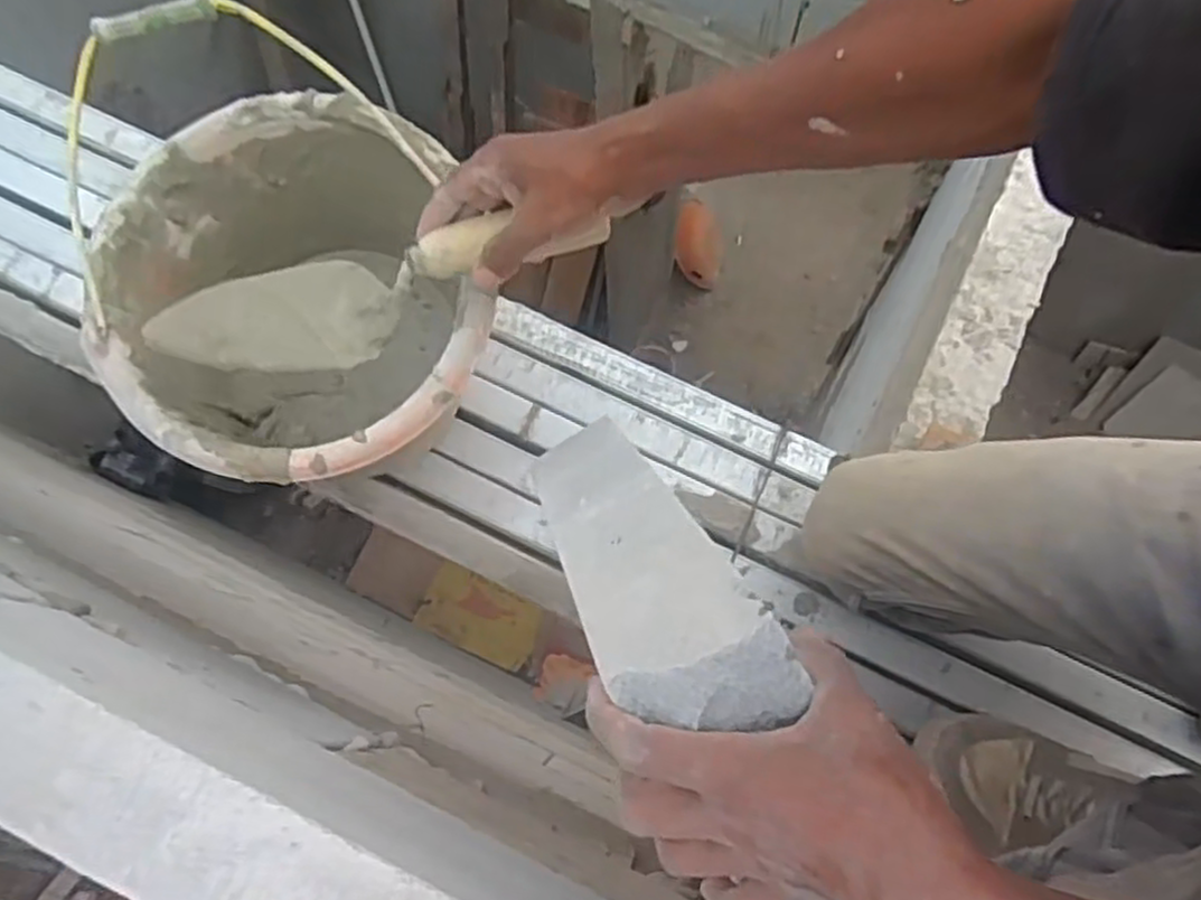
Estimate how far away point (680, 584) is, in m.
0.45
